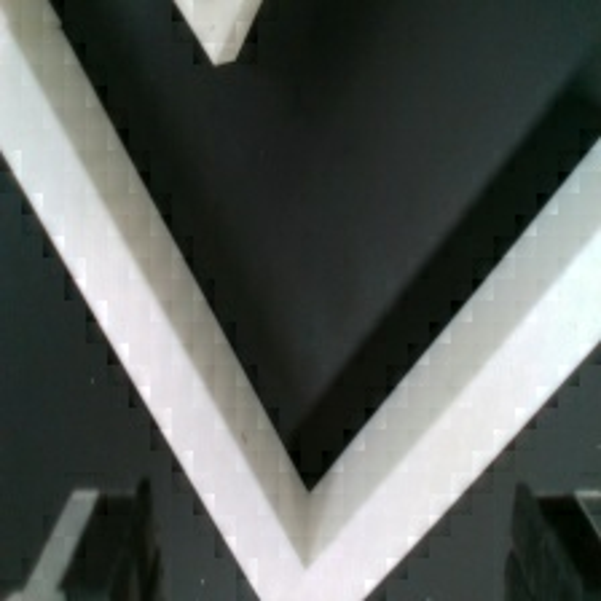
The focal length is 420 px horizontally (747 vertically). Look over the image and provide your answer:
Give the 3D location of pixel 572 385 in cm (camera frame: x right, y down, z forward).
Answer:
(11.3, 2.1, 18.0)

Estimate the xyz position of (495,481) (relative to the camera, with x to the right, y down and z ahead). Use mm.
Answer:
(85, 47, 190)

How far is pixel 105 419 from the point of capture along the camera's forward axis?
0.193 meters

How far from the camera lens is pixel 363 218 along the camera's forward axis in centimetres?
17.1

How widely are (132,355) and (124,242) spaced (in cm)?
2.3

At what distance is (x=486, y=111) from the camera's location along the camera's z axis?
0.528ft

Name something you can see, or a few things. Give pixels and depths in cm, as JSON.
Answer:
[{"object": "table", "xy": [350, 242], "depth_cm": 17.3}]

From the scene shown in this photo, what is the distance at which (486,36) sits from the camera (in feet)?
0.513

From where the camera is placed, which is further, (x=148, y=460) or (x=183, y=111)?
(x=148, y=460)

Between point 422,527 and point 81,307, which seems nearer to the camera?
point 422,527

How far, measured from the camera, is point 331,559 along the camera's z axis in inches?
6.51

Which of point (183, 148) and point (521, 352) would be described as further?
point (183, 148)

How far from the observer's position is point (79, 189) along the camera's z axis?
0.142m

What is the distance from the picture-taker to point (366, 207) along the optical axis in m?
0.170

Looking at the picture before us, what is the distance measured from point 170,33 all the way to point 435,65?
100 mm

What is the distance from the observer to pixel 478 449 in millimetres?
153

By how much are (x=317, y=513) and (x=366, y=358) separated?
0.043m
